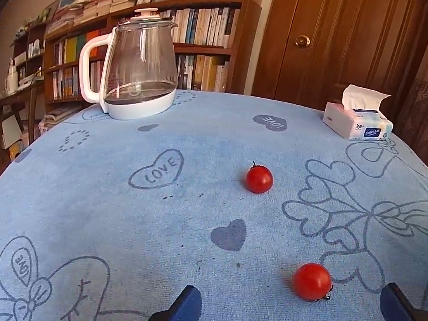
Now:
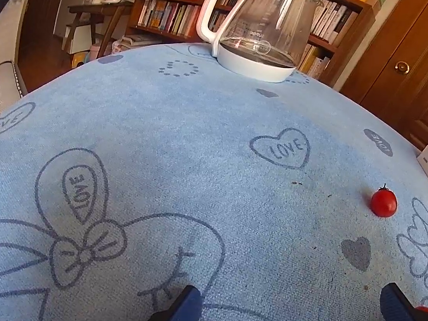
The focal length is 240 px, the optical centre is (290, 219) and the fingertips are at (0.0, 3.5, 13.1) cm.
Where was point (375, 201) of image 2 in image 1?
[249, 182]
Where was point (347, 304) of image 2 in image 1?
[217, 285]
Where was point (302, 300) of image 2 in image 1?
[170, 292]
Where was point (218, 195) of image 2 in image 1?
[103, 233]
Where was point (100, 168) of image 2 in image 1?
[31, 245]
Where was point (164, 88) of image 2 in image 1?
[63, 164]
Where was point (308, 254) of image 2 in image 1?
[176, 253]
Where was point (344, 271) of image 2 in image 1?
[213, 257]
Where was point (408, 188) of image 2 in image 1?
[302, 153]
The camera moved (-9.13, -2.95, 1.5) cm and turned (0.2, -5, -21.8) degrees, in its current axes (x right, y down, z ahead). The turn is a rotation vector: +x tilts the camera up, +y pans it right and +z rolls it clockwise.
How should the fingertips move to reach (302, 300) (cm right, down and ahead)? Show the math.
Same point in image 1: (170, 292)
Lens distortion: too large to triangulate
Estimated depth: about 13.9 cm
Right of the camera: about 0.7 cm
Down from the camera: about 4.9 cm
From the fingertips = (right, down, depth) - fingertips = (0.7, 4.9, 13.9) - (0.0, 3.5, 13.1) = (0.7, 1.4, 0.8) cm
Would closing now pinch that exact spot? maybe
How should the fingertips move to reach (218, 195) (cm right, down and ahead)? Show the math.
Same point in image 1: (103, 233)
Lens distortion: too large to triangulate
Estimated depth: about 16.0 cm
Right of the camera: about -5.0 cm
Down from the camera: about -1.7 cm
From the fingertips = (right, down, depth) - fingertips = (-5.0, -1.7, 16.0) - (0.0, 3.5, 13.1) = (-5.0, -5.2, 2.9) cm
Would closing now pinch that exact spot? no
